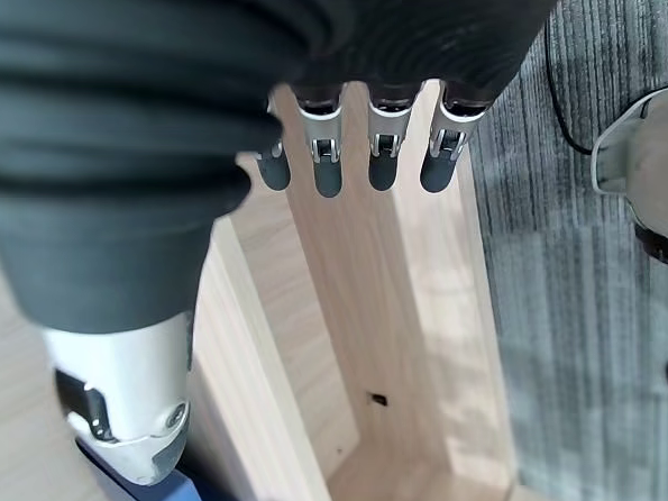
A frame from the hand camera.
the spot at pixel (x=583, y=206)/the spot at pixel (x=124, y=187) farther from lens: The spot at pixel (x=583, y=206)
line length the spot at pixel (x=525, y=198) to the spot at pixel (x=136, y=303): 60 cm
estimated depth of the spot at pixel (x=134, y=421): 7 cm
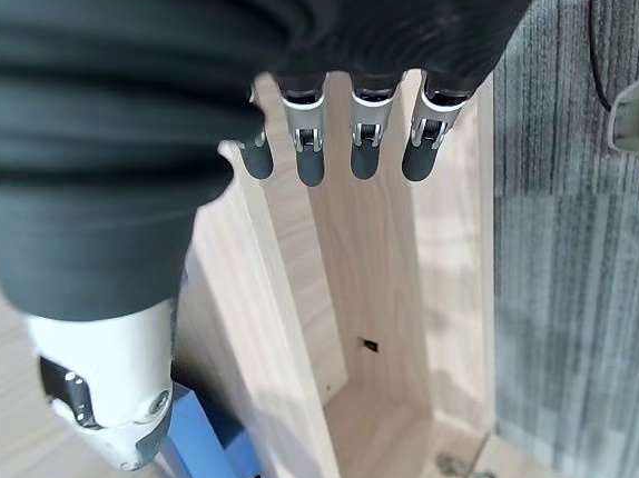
the spot at pixel (x=109, y=297)/the spot at pixel (x=487, y=408) farther from lens: The spot at pixel (x=487, y=408)
line length the spot at pixel (x=109, y=297) to the spot at pixel (x=485, y=396): 77 cm
estimated depth of the spot at pixel (x=613, y=350): 57 cm
